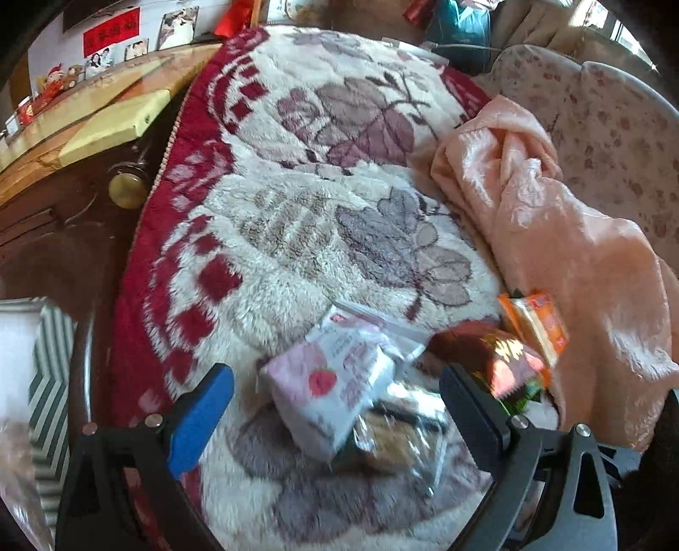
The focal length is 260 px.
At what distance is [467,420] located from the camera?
0.262 feet

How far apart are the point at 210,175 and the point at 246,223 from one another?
88 mm

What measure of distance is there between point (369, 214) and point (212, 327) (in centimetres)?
15.2

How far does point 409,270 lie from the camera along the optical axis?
194 millimetres

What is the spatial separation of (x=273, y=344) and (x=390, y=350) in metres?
0.066

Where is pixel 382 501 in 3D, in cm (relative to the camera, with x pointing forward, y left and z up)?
(10.1, -2.4, -10.8)

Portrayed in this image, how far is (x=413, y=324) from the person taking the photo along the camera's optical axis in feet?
0.555

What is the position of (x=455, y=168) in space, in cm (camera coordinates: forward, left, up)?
(25.8, -14.0, 14.6)

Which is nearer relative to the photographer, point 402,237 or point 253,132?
point 402,237

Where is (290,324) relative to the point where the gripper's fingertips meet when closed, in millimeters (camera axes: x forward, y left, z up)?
(21, 27, 16)

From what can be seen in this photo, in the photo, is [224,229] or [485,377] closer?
[485,377]

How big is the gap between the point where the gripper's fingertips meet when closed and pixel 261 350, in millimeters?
43

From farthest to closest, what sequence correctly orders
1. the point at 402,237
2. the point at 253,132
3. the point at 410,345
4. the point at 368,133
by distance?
the point at 368,133
the point at 253,132
the point at 402,237
the point at 410,345

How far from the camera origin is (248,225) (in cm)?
18.2

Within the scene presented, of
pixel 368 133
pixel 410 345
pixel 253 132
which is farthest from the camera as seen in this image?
pixel 368 133

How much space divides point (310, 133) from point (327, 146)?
0.027 metres

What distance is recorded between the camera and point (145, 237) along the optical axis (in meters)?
0.174

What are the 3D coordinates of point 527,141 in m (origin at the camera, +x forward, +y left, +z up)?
(0.243, -0.266, 0.210)

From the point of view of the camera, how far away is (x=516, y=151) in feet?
0.796

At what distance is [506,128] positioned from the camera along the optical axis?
239 millimetres

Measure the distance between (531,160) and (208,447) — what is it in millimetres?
416

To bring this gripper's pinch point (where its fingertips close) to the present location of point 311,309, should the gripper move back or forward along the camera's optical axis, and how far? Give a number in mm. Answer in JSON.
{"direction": "forward", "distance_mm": 28}

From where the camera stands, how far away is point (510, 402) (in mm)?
136

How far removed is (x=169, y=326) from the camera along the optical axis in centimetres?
13.8

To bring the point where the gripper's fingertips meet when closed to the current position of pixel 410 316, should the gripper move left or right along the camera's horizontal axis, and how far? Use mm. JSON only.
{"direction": "right", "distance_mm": 51}

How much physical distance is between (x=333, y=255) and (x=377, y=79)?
0.881ft
